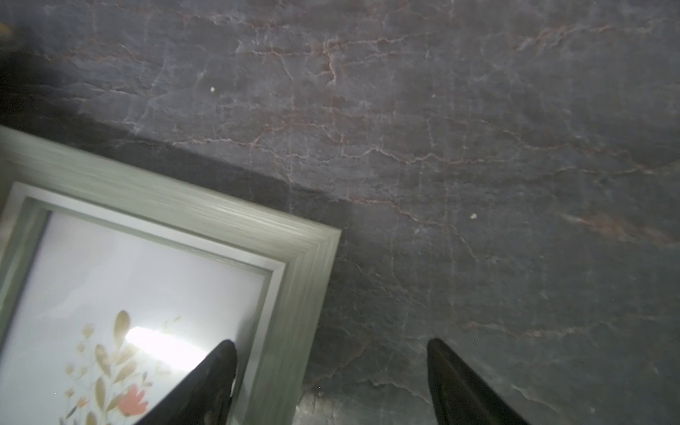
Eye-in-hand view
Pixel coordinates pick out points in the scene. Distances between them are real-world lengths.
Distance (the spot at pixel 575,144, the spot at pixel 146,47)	22 cm
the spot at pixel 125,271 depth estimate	10 cm
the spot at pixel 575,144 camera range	12 cm
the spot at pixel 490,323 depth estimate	11 cm
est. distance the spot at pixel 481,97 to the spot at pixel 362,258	10 cm
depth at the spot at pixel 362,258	11 cm
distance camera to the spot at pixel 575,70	12 cm
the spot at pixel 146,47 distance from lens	12 cm
